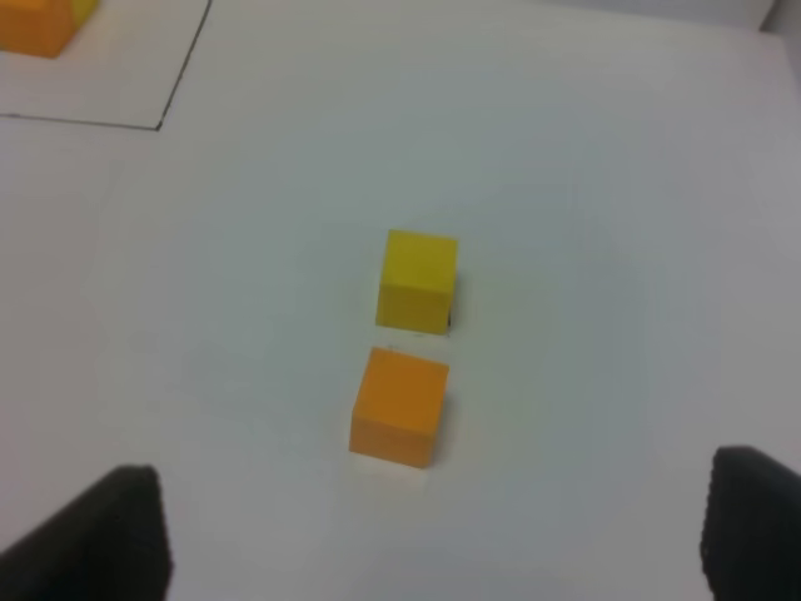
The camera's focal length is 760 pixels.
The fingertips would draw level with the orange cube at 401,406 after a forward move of 21.8cm.
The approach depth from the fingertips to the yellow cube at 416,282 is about 28.2cm.
